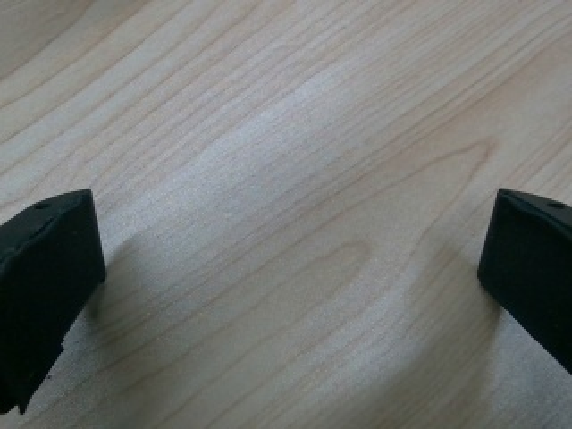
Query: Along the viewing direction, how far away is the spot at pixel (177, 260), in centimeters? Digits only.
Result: 9.5
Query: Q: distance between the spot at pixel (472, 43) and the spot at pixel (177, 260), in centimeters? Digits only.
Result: 11.5
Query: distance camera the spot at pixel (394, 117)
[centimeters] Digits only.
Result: 11.6
